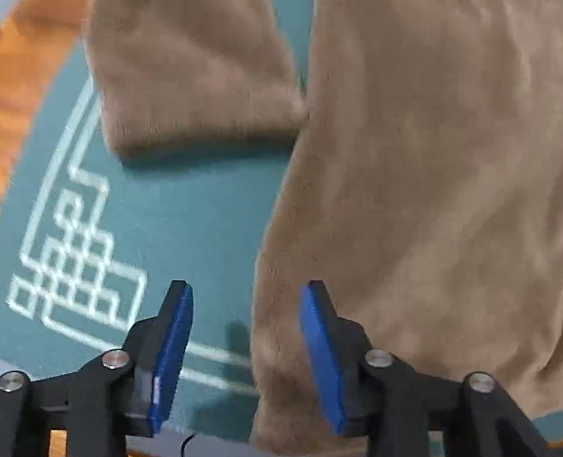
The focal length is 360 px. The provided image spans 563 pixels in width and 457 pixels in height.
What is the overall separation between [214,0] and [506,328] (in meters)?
0.273

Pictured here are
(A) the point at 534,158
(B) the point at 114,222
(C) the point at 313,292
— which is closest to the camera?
(C) the point at 313,292

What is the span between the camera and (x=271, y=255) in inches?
6.91

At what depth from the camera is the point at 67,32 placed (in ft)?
0.607

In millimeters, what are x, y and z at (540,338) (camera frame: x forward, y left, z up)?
(184, -173, -76)

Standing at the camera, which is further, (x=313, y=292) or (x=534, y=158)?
(x=534, y=158)

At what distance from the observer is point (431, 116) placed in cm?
19.6

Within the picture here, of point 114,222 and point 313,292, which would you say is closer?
point 313,292

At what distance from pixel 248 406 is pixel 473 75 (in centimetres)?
25.1

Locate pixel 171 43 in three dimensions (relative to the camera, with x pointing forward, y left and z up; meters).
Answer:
(0.184, 0.063, 0.109)

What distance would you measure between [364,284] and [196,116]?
0.408 ft

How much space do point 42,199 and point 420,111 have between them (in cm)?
22.5

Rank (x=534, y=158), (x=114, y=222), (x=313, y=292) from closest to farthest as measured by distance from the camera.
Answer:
(x=313, y=292) → (x=114, y=222) → (x=534, y=158)

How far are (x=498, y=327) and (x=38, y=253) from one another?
0.266 metres

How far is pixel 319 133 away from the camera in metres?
0.186

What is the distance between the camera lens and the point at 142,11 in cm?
18.3

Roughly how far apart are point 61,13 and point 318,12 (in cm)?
18.4

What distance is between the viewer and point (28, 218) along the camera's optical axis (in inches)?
6.30

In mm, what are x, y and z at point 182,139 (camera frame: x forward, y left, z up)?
(180, 52, 47)

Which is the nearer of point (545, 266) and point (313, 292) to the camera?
point (313, 292)

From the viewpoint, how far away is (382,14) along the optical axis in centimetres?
20.5

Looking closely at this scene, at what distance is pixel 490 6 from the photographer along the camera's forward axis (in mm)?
239

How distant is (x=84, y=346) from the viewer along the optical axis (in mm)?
154
